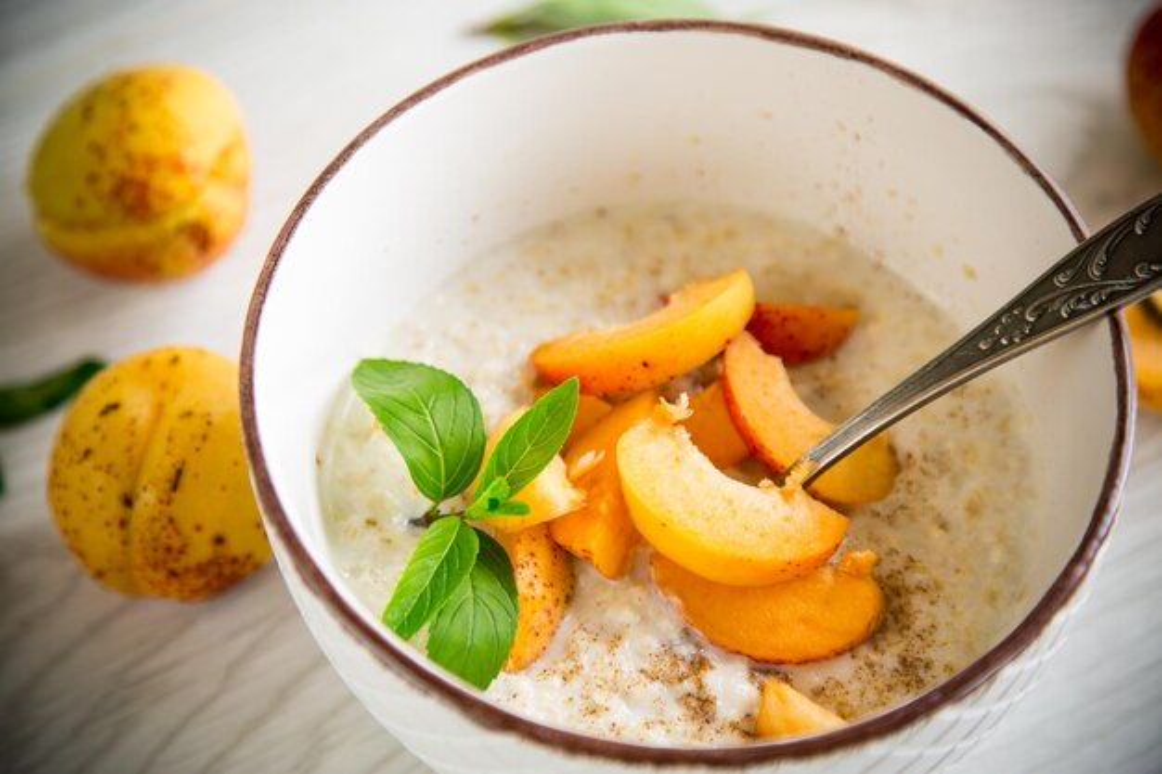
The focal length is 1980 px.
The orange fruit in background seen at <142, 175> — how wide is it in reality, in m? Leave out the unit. 0.047
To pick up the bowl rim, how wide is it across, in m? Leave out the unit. 0.131
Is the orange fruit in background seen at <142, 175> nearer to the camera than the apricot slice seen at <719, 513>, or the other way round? apricot slice
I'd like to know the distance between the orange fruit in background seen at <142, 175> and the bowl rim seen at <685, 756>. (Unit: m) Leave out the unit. 0.201
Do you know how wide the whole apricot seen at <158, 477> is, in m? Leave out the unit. 0.047
